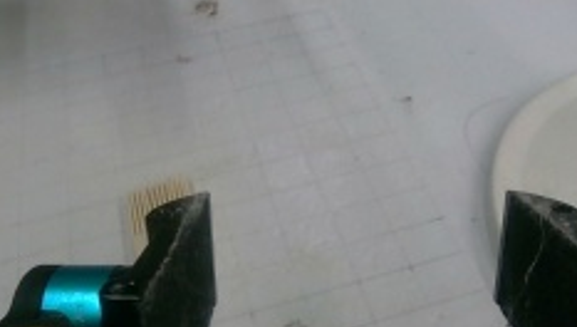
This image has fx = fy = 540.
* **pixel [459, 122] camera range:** 284 mm
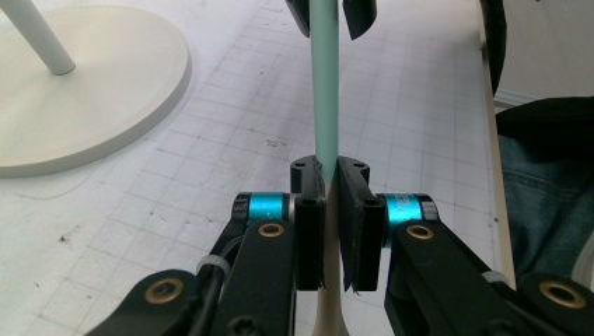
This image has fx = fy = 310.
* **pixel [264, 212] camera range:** 80 mm
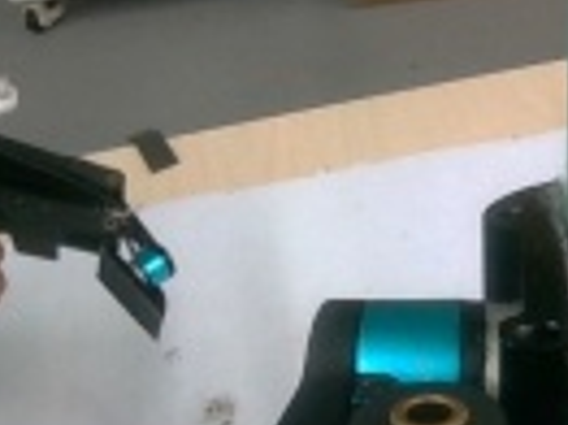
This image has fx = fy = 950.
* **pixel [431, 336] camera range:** 84 mm
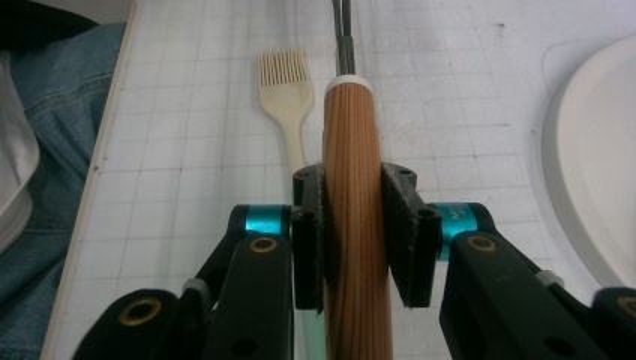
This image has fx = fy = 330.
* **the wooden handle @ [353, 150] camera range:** 83 mm
